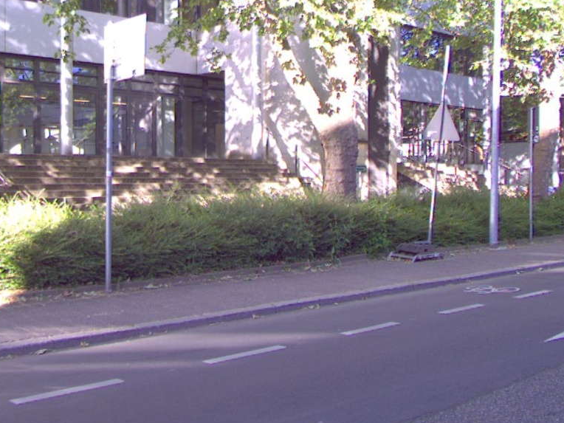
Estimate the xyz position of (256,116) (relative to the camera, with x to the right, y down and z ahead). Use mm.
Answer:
(-889, -3096, 24747)

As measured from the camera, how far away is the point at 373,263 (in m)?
13.3

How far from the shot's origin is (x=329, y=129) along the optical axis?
48.6ft

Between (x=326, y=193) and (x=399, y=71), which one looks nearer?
(x=326, y=193)

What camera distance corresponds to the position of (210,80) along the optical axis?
1370 inches

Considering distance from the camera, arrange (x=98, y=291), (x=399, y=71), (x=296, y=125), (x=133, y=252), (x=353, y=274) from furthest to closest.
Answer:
(x=399, y=71)
(x=296, y=125)
(x=353, y=274)
(x=133, y=252)
(x=98, y=291)

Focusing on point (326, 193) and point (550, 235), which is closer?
point (326, 193)

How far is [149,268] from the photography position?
10.5m

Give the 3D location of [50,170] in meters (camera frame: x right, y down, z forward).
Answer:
(-5.78, -0.99, 17.66)

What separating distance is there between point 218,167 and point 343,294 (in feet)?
41.1

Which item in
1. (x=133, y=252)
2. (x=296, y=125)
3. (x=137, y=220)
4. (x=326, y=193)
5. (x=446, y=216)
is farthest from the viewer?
(x=296, y=125)

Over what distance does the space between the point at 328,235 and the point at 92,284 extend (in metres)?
4.98

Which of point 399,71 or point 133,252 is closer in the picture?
point 133,252

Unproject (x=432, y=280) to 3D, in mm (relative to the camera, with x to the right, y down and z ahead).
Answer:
(2315, 1034, 12066)

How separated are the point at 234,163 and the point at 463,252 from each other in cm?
945

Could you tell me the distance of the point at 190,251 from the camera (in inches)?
435

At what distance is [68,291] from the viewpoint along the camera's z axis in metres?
9.31

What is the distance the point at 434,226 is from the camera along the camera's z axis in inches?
599

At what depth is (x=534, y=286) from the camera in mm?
11662

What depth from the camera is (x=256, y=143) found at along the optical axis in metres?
24.8

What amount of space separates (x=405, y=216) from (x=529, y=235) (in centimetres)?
500

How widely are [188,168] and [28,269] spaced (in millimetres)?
12558

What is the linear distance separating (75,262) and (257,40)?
1652 centimetres
